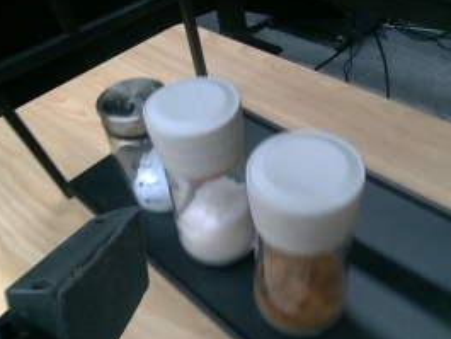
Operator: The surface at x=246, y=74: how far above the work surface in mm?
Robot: 0 mm
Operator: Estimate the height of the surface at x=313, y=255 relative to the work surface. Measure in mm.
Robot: 106 mm
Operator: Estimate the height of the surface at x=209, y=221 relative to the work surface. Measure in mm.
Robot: 67 mm
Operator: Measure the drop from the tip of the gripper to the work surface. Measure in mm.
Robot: 178 mm
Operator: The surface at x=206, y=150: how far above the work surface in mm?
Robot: 132 mm
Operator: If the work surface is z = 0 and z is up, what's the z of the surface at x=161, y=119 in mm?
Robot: 147 mm
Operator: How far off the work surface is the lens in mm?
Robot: 268 mm
